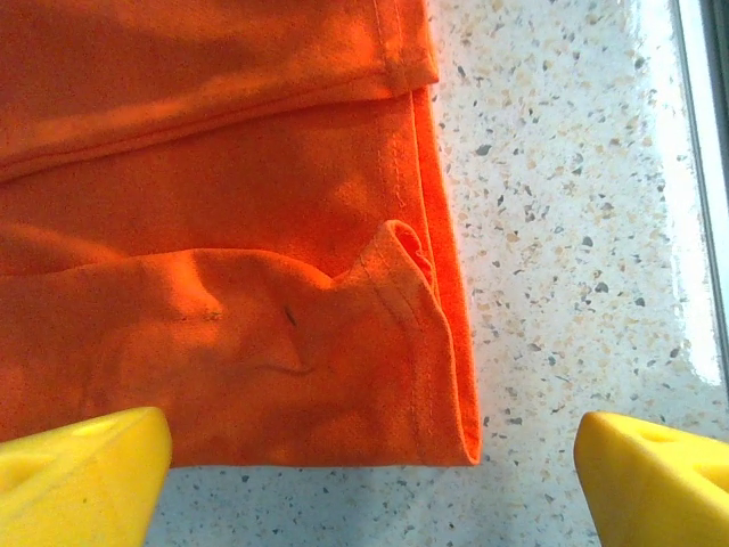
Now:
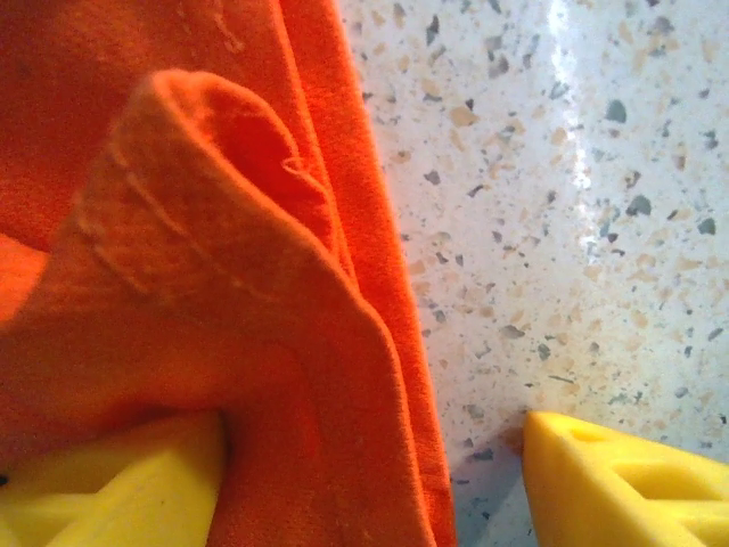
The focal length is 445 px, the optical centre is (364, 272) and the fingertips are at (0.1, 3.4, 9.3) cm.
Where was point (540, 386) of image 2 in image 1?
[549, 381]
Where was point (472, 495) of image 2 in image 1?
[508, 446]
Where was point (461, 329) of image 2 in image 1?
[507, 342]
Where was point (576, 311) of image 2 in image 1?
[570, 340]
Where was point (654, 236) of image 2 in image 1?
[611, 304]
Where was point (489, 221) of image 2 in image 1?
[523, 287]
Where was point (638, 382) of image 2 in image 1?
[607, 386]
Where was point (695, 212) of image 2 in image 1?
[632, 293]
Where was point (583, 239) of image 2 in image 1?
[572, 301]
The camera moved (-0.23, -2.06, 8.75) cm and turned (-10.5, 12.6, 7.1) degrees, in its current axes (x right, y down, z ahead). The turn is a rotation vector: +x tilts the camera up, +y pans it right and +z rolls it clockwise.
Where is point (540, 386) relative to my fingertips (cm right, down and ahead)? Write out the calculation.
In image 1: (549, 381)
Lens distortion: small
Without the rotation = (549, 381) rotated by (10.5, -12.6, -7.1) degrees = (445, 277)
Disparity in y = 277 - 386 = -109 px
Pixels from centre = 277 - 272 = 5 px
Depth = (focal length · move down - pixels from centre · move ahead) / disparity = (445 · (-2.06) - 5 · 8.75) / (-109) = (-916.7 - 43.75) / (-109) = -960.45 / (-109) = 8.8 cm
Right of the camera = (x - centre x) · depth / focal length = (540 - 364) · 8.8 / 445 = 3.5 cm
Down from the camera = (y - centre y) · depth / focal length = (386 - 272) · 8.8 / 445 = 2.3 cm
Offset = (right, down, depth) - fingertips = (3.5, 2.3, 8.8) - (0.1, 3.4, 9.3) = (3.4, -1.1, -0.5) cm
Would closing now pinch that exact spot? maybe
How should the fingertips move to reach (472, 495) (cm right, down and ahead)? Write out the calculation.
In image 1: (508, 446)
Lens distortion: small
Without the rotation = (508, 446) rotated by (10.5, -12.6, -7.1) degrees = (415, 340)
Disparity in y = 340 - 495 = -155 px
Pixels from centre = 340 - 272 = 68 px
Depth = (focal length · move down - pixels from centre · move ahead) / disparity = (445 · (-2.06) - 68 · 8.75) / (-155) = (-916.7 - 595) / (-155) = -1511.7 / (-155) = 9.8 cm
Right of the camera = (x - centre x) · depth / focal length = (472 - 364) · 9.8 / 445 = 2.4 cm
Down from the camera = (y - centre y) · depth / focal length = (495 - 272) · 9.8 / 445 = 4.9 cm
Offset = (right, down, depth) - fingertips = (2.4, 4.9, 9.8) - (0.1, 3.4, 9.3) = (2.3, 1.5, 0.5) cm
Would closing now pinch that exact spot? maybe
